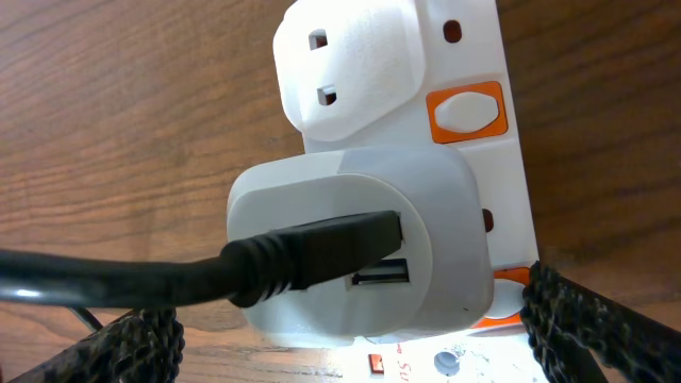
How far to the left or right of where the gripper is pointing is the white adapter at [415, 181]? A rough figure will do.
Answer: right 16 mm
Tell me whether the white adapter at [415, 181] is above or below the gripper axis in the wrist view, and how far. A rough figure will do.
Answer: up 43 mm
